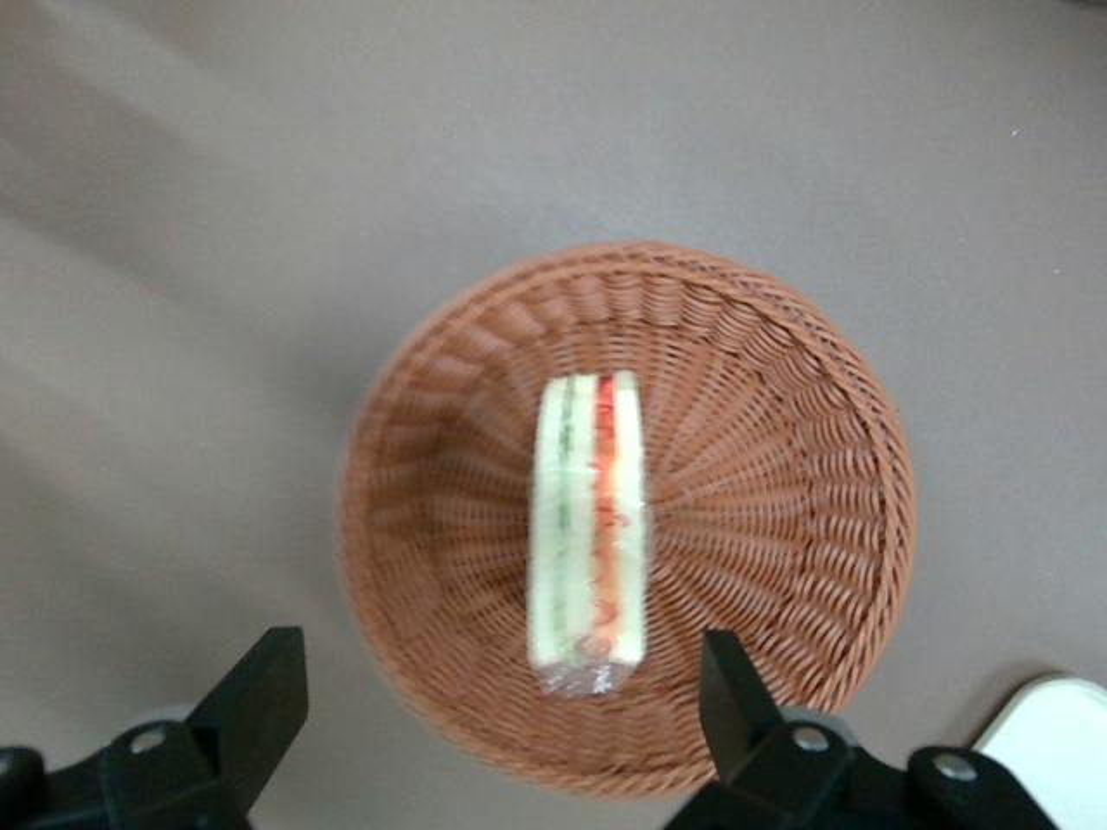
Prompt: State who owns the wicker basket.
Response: Can't tell from the photo.

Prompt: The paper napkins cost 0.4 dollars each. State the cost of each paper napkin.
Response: 0.4 dollars

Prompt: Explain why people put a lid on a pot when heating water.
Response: A lid traps heat and steam, so the water boils faster and uses less energy.

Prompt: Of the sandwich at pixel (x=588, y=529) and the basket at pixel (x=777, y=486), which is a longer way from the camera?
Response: the basket

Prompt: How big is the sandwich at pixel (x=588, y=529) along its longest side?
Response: 6.0 in

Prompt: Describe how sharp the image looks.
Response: Slightly blurry and soft.

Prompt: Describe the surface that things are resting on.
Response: It is a plain, smooth grey surface.

